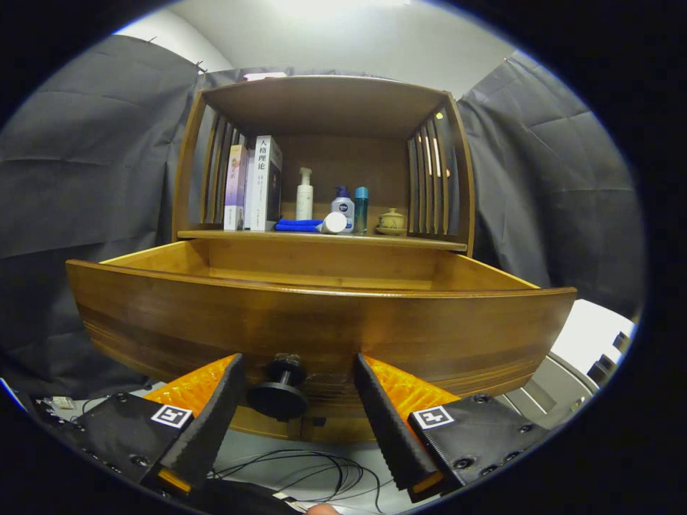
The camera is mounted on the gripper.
[request] For this image, determine the depth of the jar seen at (391, 221). (in millimeters) Digits only.
[reply] 626
[request] What's the range from the camera to the tabletop seen at (323, 239) (millimeters)? Digits only.
[reply] 372
[request] Which one is farther, camera-wise: the spot at pixel (330, 173) or the spot at pixel (302, 372)?
[reply] spot at pixel (330, 173)
[request] What's the depth to the spot at pixel (454, 361) (millimeters)? Digits only.
[reply] 149
[request] Would you say the spot at pixel (178, 187) sits under 200 mm away from the camera?
[reply] No.
[request] What is the depth value of the spot at pixel (491, 218) (millimeters)? Digits only.
[reply] 1003
